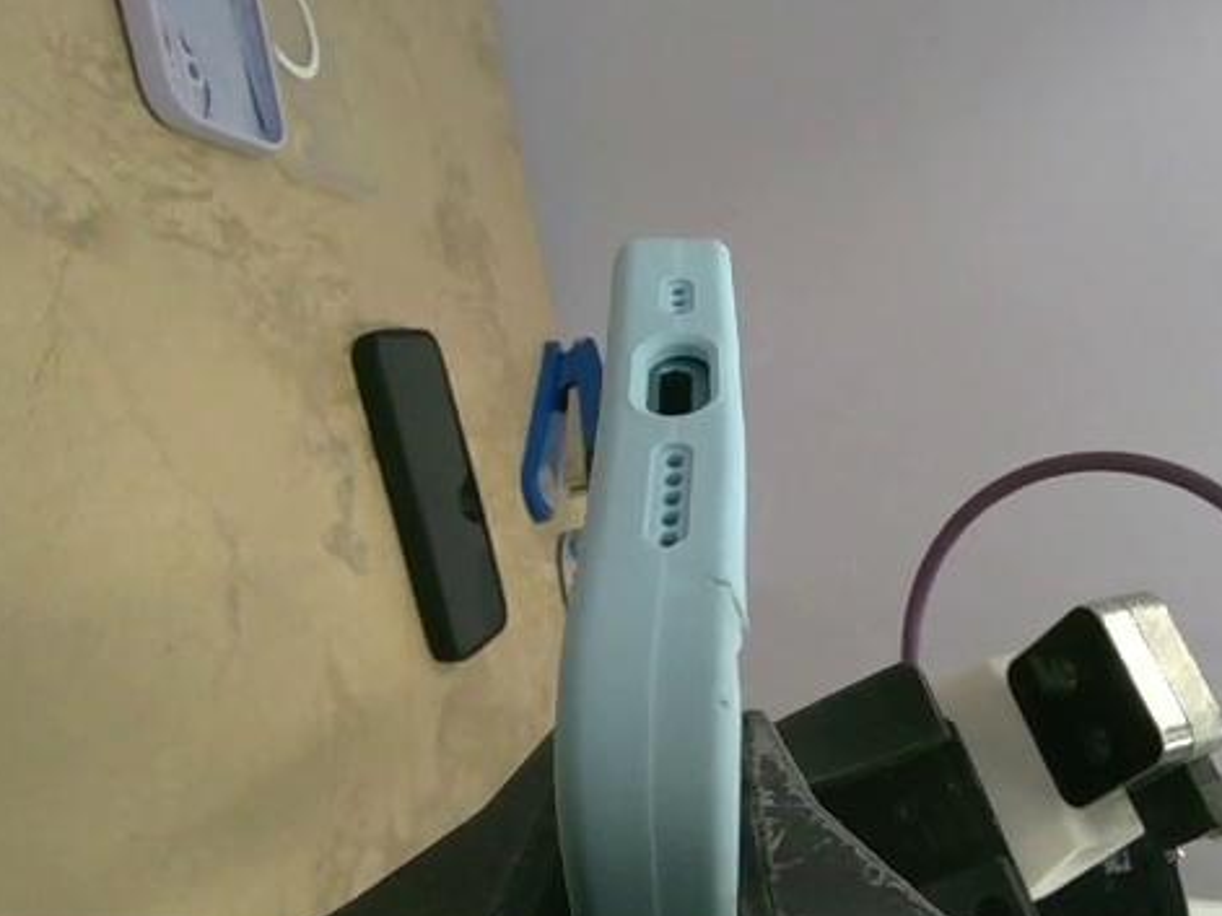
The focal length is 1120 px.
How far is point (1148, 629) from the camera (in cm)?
26.5
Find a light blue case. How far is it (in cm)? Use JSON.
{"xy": [660, 592], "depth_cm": 8.4}
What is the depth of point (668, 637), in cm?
8.1
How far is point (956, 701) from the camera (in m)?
0.283
